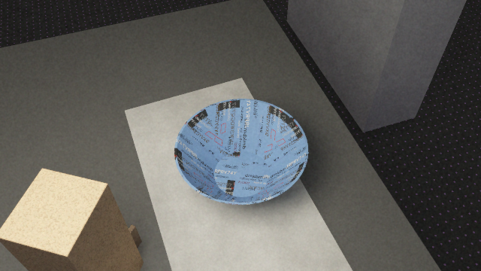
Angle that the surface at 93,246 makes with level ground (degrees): 90°
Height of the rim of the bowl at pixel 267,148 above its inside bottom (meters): 0.087 m
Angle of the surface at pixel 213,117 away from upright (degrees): 34°
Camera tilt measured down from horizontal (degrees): 50°
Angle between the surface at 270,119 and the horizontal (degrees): 55°
